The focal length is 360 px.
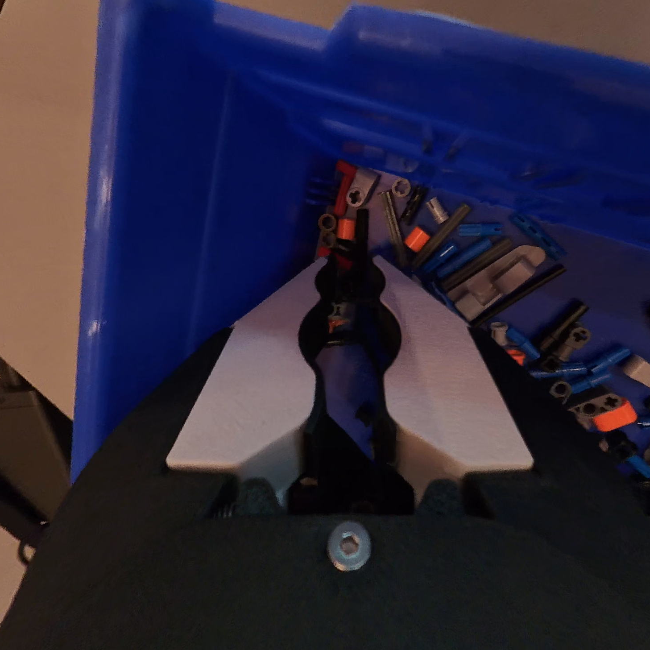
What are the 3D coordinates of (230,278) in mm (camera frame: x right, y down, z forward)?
(-26, -14, 102)

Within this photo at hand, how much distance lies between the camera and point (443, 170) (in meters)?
0.10

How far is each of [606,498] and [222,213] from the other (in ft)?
0.31

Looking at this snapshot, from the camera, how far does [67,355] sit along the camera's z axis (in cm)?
21.7

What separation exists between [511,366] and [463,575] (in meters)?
0.05

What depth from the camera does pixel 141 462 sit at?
69mm

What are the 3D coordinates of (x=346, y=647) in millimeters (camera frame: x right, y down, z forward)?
(3, 36, 44)

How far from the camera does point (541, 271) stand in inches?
5.27

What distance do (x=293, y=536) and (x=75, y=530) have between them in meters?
0.03

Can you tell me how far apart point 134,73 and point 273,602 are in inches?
3.02

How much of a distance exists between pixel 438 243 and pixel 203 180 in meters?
0.09

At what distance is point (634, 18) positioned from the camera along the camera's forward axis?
0.340 ft

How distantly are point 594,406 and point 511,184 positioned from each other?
10.5 cm

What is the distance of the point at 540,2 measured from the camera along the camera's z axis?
0.11 metres

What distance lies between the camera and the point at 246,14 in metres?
0.05

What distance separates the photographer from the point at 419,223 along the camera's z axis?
141 mm

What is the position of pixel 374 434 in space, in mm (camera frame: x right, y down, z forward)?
(25, 52, 179)

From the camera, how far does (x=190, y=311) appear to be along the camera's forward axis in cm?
9.1
